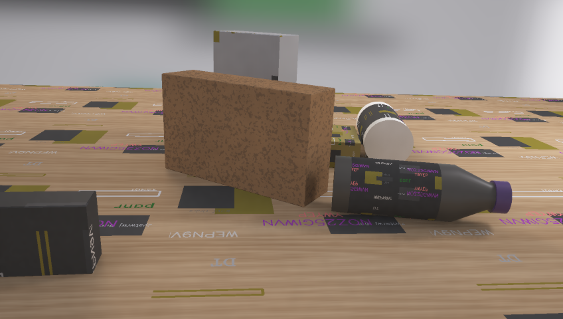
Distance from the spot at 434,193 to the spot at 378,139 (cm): 17.6
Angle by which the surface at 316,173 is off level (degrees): 90
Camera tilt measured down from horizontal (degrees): 18
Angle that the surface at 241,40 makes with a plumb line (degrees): 0
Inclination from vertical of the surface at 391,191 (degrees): 15
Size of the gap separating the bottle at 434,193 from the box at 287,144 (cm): 1.2
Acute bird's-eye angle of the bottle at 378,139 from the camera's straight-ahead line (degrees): 4
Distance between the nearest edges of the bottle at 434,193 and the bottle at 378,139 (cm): 11.9
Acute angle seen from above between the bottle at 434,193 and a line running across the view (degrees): 7
